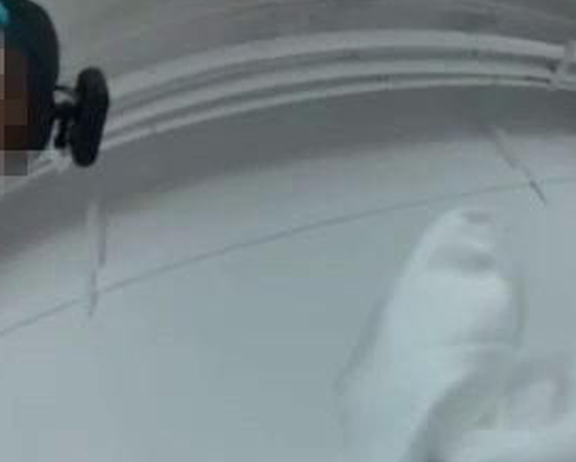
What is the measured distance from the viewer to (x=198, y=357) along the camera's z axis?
1.26m

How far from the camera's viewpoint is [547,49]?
59.37 inches

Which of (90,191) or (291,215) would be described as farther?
(90,191)

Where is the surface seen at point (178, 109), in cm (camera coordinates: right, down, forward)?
(-54.1, -60.4, 161.9)

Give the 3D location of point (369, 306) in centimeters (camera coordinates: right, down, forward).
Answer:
(34.0, 31.2, 128.9)

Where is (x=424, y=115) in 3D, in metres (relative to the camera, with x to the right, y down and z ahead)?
(0.888, -0.829, 2.077)

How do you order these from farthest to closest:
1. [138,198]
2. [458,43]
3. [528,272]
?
[138,198] > [458,43] > [528,272]

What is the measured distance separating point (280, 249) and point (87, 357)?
103.0cm

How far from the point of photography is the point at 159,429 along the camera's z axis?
1106 mm

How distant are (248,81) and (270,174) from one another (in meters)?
0.51

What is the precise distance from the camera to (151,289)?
149.7cm

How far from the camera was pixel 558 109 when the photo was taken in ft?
7.02

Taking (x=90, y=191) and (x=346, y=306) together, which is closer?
(x=346, y=306)

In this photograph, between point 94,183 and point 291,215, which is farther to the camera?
point 94,183

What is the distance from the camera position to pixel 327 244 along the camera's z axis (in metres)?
1.50

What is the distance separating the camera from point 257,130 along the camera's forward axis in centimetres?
211.9

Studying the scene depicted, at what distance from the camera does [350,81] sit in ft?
5.42

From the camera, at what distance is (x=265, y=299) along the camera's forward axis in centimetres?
137.3

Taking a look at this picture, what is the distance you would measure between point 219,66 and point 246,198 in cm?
64.9

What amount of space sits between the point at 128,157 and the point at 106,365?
1375mm

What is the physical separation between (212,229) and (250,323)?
56.5 centimetres

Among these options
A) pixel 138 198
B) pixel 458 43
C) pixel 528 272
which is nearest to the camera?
pixel 528 272

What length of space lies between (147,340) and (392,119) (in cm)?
191.0
